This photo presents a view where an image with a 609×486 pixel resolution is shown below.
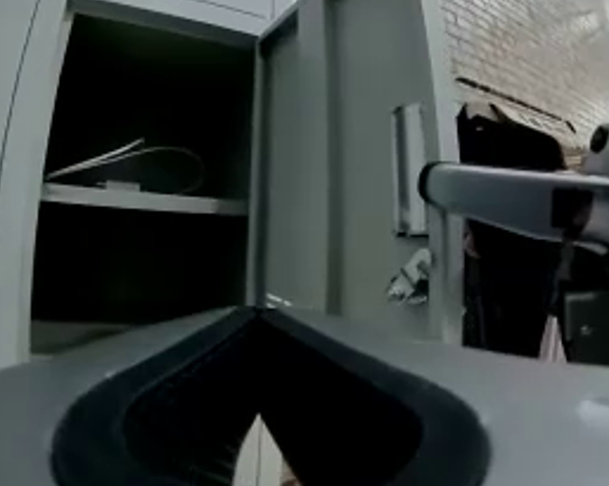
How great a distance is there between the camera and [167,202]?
0.363 m

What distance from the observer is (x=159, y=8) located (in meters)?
0.326

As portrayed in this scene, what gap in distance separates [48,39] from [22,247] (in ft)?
0.714

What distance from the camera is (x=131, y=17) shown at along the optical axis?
0.323m

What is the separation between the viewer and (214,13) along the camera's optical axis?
362 millimetres

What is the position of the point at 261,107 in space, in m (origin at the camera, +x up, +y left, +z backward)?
(0.161, 0.049, -0.407)

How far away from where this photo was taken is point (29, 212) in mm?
286

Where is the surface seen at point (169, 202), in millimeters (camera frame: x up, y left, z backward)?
(38, 142, -364)

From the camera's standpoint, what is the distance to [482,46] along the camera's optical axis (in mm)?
1419

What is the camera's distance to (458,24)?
132.5 cm

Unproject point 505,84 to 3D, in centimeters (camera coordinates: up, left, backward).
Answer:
(69.1, -99.2, -151.9)

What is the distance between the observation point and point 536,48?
175.6 centimetres

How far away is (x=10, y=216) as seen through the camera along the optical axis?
0.904ft
